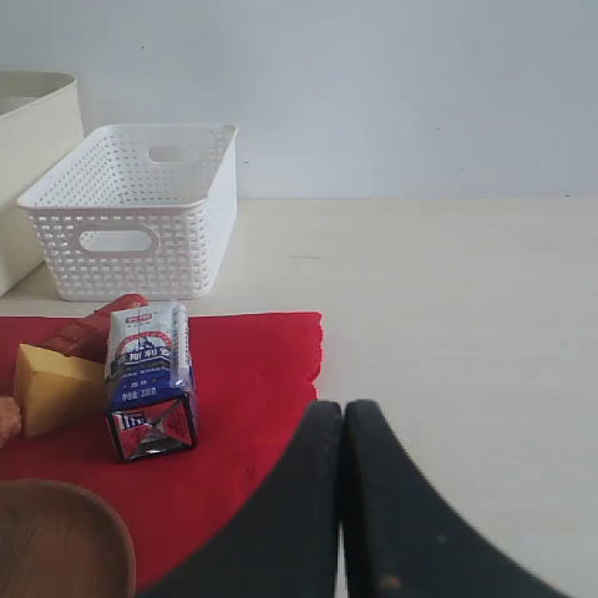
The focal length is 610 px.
Operator: By how much, and which way, is the white lattice basket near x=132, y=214 off to the side of the gripper?
Robot: 15.5 centimetres to the left
Operator: In which direction and by how much should the end effector translate sideways to align with the sausage near x=82, y=339?
Robot: 17.5 centimetres to the left
Operator: tool tip to the cheese wedge, distance please
Robot: 31.1 centimetres
Operator: If the gripper moves 18 centimetres in the direction it points, is it still short of the sausage near x=82, y=339, or not?
Robot: Yes
Operator: From the wrist camera view, how far is the red cloth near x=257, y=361 from the fingertips?
Robot: 31.8 centimetres
